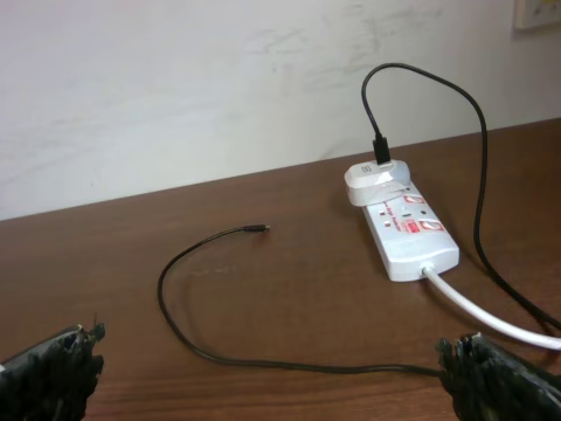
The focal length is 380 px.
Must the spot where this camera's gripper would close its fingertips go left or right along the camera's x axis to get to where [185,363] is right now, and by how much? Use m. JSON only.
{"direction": "left", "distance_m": 0.080}

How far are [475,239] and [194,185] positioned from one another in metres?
0.442

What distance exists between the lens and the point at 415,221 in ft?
1.238

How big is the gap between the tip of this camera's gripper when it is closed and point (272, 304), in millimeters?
272

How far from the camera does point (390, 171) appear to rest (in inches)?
16.85

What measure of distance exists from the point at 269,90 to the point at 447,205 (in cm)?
30.6

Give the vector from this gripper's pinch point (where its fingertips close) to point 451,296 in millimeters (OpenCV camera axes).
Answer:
(140, 35, 214)

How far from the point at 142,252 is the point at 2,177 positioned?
1.165 ft

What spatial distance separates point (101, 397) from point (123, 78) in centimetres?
44.7

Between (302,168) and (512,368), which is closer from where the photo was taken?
(512,368)

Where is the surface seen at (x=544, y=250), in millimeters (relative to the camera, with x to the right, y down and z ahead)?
(244, 37, 352)

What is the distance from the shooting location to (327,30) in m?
0.537

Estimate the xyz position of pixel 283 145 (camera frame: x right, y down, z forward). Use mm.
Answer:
(5, -106, 623)

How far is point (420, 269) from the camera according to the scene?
0.343m

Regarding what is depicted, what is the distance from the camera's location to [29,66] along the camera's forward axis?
558 millimetres

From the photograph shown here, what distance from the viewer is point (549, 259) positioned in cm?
34.2

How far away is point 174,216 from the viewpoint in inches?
22.20

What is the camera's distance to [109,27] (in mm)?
534

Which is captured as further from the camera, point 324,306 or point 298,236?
point 298,236

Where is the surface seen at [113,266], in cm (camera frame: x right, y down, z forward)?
(-21.2, 7.1, 48.0)

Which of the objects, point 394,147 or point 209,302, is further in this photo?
point 394,147

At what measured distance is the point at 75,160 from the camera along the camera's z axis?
2.076 ft

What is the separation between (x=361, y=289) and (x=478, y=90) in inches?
15.91

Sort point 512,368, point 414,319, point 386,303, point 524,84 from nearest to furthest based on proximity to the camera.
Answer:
point 512,368, point 414,319, point 386,303, point 524,84

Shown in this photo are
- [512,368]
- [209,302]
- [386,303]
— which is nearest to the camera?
[512,368]

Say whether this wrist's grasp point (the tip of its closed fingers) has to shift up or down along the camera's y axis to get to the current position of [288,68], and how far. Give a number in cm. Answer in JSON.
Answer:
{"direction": "up", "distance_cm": 24.6}

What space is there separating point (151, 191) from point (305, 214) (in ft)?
1.015
